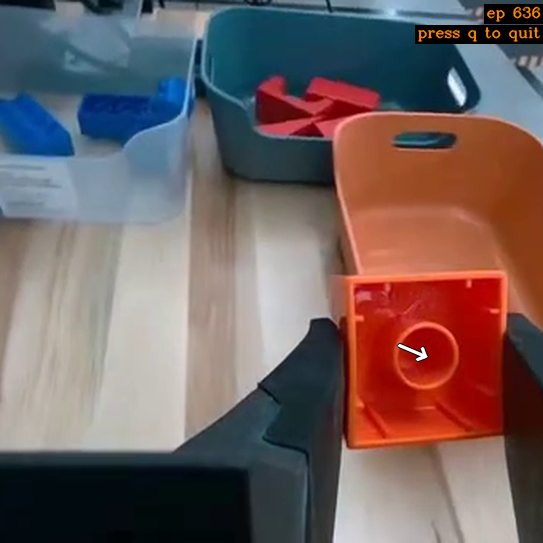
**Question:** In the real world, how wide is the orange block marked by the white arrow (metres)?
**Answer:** 0.027 metres

